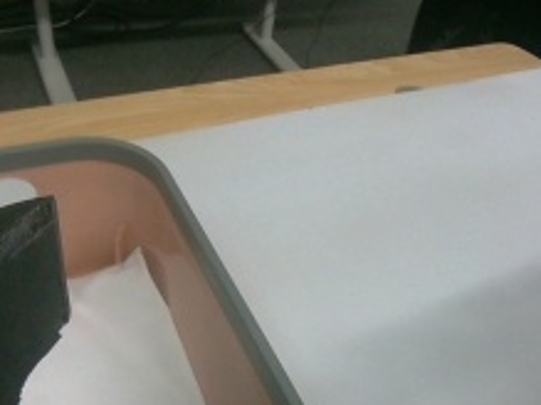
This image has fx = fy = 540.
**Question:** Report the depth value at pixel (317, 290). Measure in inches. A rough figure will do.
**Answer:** 13 inches

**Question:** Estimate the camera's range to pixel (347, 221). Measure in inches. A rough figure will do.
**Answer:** 15 inches

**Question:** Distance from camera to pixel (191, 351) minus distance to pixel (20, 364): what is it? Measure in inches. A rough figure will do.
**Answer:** 7 inches

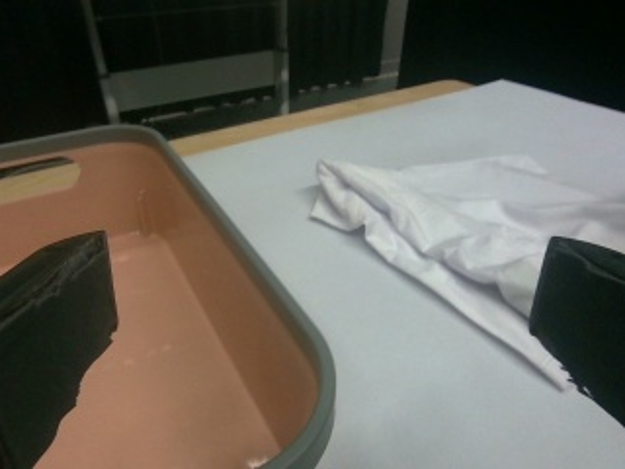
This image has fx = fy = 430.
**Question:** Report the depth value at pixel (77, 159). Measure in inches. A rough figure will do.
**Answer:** 11 inches

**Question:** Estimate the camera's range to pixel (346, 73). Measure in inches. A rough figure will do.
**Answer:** 104 inches

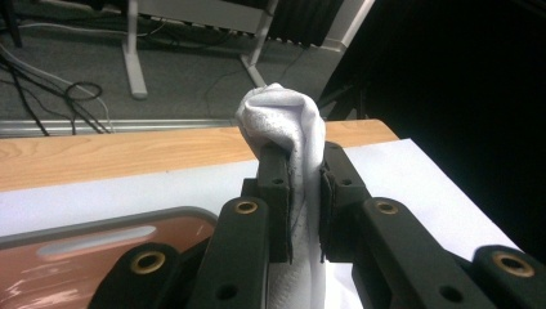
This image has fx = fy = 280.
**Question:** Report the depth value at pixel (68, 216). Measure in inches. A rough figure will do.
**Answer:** 11 inches

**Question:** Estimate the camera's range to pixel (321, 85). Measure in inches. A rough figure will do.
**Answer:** 86 inches

